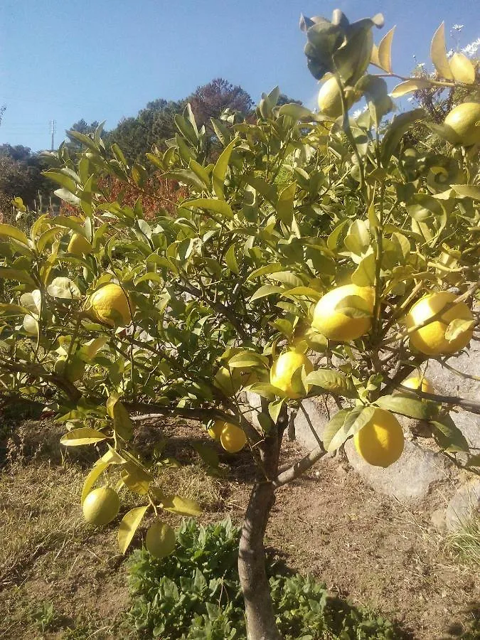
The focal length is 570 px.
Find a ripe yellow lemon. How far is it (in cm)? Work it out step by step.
Location: (439, 326)
Endpoints: (430, 355), (445, 291)
Size in pixels = sqrt((445 - 430)**2 + (355 - 291)**2) = 66 px
True size ~ 7.3 cm
Depth = focal length * true size / size in pixels = 570 * 7.3 / 66 = 63.0 cm
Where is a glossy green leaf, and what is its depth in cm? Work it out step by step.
Location: (409, 406)
Endpoints: (376, 400), (437, 412)
Size in pixels = sqrt((437 - 376)**2 + (412 - 400)**2) = 62 px
True size ~ 6.6 cm
Depth = focal length * true size / size in pixels = 570 * 6.6 / 62 = 60.7 cm
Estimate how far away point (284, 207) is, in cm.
74.0
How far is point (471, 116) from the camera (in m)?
0.62
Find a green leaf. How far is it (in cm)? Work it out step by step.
Location: (222, 169)
Endpoints: (215, 195), (234, 138)
Size in pixels = sqrt((234 - 215)**2 + (195 - 138)**2) = 60 px
True size ~ 8.5 cm
Depth = focal length * true size / size in pixels = 570 * 8.5 / 60 = 80.8 cm
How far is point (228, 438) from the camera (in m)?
1.16
